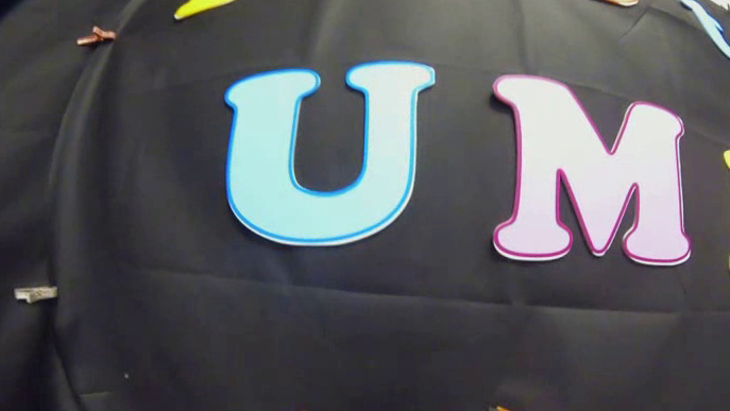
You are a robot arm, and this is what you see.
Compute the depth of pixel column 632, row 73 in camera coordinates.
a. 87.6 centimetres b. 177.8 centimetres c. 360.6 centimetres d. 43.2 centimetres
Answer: d
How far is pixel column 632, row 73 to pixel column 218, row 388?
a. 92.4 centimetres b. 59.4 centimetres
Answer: a
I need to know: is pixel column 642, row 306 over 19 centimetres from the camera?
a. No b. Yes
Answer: b
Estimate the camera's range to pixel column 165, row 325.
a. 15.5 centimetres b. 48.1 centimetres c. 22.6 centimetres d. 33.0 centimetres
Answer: b
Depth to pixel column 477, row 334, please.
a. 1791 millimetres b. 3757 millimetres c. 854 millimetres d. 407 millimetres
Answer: d
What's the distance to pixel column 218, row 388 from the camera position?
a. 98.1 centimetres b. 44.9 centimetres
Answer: b
